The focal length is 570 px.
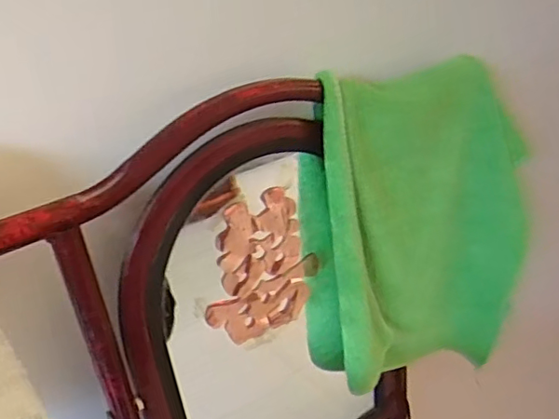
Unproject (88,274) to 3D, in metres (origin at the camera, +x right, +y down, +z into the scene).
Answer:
(-0.115, 0.039, 0.349)

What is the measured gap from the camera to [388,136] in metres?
0.46

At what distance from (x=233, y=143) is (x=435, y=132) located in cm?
19.4

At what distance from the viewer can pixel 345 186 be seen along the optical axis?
43.1cm

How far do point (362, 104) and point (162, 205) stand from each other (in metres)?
0.17

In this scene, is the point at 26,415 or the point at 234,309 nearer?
the point at 26,415

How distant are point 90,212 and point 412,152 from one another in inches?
10.74

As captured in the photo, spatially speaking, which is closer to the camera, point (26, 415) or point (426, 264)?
point (26, 415)

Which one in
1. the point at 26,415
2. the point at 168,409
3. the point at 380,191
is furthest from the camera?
the point at 380,191

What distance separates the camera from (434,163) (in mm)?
502

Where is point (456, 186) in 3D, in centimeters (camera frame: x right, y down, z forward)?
(16.2, -2.1, 52.3)

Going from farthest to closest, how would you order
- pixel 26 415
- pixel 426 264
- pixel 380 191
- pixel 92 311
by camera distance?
pixel 426 264 > pixel 380 191 > pixel 92 311 > pixel 26 415

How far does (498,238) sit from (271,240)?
0.25 m

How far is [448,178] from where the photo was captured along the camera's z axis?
51.5 centimetres

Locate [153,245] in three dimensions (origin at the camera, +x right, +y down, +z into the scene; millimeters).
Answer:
(-82, 23, 376)

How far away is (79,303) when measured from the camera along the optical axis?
35.2 cm

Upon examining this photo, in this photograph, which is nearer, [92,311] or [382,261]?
[92,311]

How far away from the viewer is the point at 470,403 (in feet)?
5.74

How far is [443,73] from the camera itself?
0.47 meters

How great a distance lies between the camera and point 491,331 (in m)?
0.58

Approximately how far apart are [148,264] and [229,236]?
63 mm

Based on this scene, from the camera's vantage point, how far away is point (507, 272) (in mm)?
564

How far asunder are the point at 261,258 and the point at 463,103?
22.2 cm
